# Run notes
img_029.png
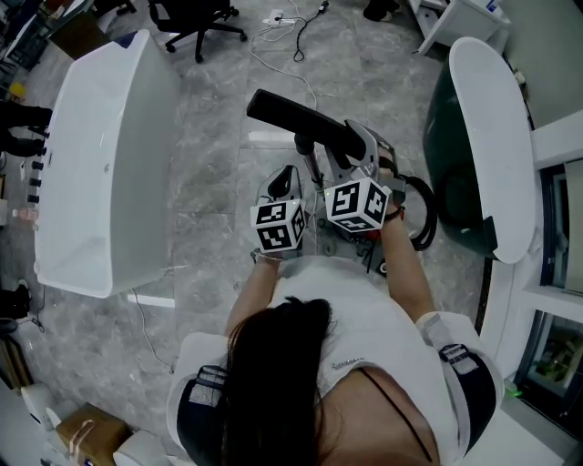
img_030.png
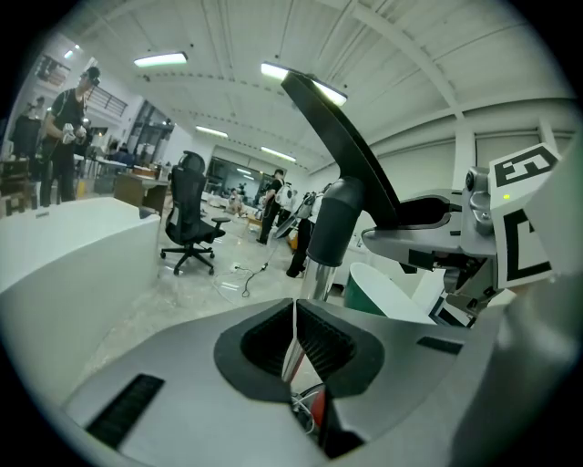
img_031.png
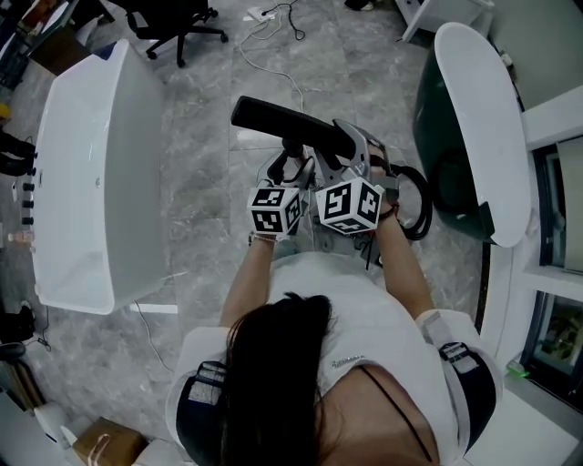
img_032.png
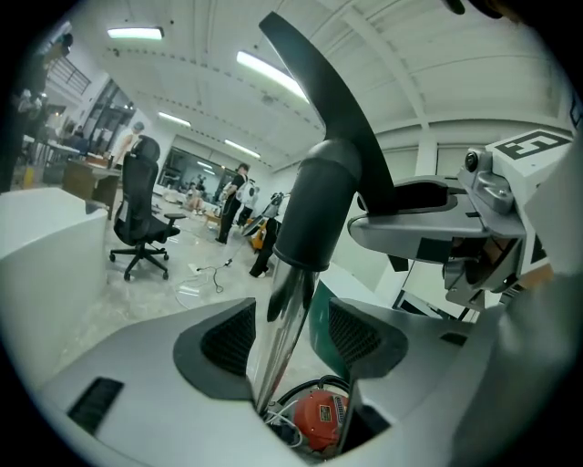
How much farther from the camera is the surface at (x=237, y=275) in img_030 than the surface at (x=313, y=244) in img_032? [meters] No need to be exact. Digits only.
1.4
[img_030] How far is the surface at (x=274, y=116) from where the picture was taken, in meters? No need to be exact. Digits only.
2.7
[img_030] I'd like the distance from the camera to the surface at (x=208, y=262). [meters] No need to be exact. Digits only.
1.3
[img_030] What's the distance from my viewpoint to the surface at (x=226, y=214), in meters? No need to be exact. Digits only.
4.4
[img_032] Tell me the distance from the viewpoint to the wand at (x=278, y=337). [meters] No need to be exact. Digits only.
0.1
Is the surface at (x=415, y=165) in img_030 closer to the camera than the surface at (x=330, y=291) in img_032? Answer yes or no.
no
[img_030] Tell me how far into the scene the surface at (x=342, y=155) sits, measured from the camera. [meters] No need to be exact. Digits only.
0.1
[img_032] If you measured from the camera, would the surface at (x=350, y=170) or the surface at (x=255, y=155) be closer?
surface at (x=350, y=170)
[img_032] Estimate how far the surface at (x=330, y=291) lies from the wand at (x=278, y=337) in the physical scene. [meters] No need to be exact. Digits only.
0.9
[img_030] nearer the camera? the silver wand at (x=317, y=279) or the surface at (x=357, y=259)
silver wand at (x=317, y=279)
